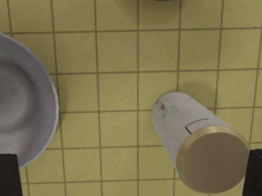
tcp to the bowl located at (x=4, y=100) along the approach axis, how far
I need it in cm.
20.2
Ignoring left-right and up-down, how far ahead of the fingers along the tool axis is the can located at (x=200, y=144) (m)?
0.085
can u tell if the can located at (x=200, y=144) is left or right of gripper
right
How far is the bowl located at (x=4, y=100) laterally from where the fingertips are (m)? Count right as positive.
-0.154
